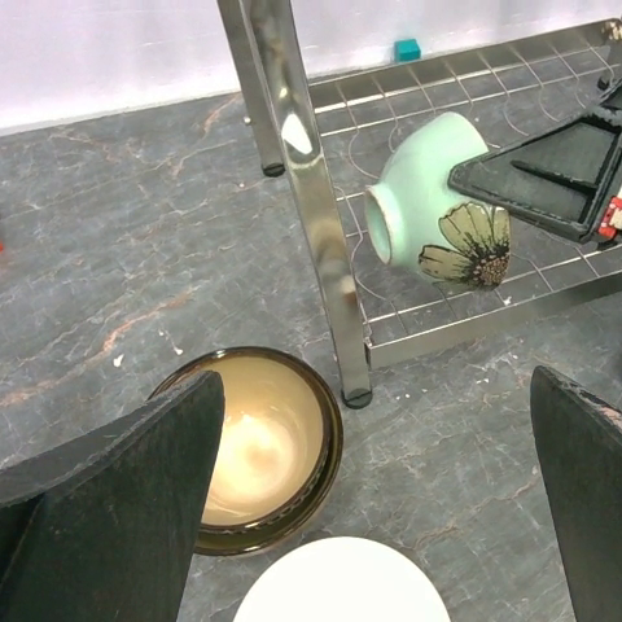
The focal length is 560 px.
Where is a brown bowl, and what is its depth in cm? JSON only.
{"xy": [279, 452], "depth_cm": 37.2}
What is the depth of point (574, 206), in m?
0.300
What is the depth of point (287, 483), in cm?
33.6
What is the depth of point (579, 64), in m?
0.640
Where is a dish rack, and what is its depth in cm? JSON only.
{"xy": [386, 324], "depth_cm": 45.3}
